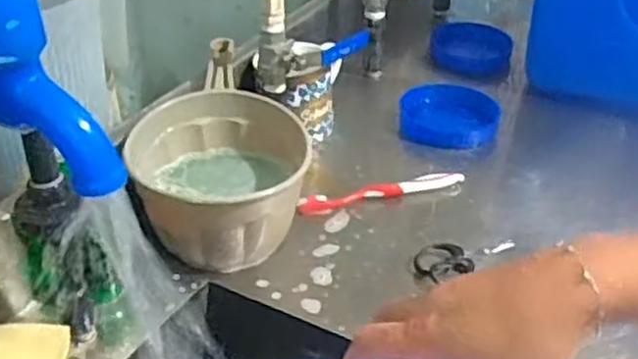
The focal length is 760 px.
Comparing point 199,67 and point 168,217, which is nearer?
point 168,217

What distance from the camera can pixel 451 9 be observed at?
1.26 metres

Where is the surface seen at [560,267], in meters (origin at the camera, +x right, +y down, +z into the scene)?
(0.118, 0.043, 0.365)

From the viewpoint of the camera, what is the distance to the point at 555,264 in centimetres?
36.8

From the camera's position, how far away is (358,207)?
810mm

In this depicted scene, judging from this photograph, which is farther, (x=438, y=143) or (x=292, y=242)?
(x=438, y=143)

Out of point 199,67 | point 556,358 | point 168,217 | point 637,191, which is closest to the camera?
point 556,358

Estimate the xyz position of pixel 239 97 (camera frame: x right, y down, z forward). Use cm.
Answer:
(-8.1, -8.5, 78.3)

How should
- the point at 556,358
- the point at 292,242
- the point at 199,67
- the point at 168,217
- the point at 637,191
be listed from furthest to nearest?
the point at 199,67 → the point at 637,191 → the point at 292,242 → the point at 168,217 → the point at 556,358

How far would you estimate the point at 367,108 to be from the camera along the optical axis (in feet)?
3.53

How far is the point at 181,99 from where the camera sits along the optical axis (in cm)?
78.3

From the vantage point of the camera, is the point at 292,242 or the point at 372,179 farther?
the point at 372,179

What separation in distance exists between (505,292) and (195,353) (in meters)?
0.40

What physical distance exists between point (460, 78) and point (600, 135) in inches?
8.65

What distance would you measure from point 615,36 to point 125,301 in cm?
64.2

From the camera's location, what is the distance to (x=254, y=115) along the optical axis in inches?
31.05

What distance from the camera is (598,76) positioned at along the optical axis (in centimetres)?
94.6

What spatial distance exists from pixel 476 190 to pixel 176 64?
41.0 cm

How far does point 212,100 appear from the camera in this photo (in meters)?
0.79

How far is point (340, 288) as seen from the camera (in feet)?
2.34

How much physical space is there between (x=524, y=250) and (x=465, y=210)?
3.07 inches

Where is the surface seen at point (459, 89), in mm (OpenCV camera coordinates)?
(183, -117, 976)

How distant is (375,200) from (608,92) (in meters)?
0.37
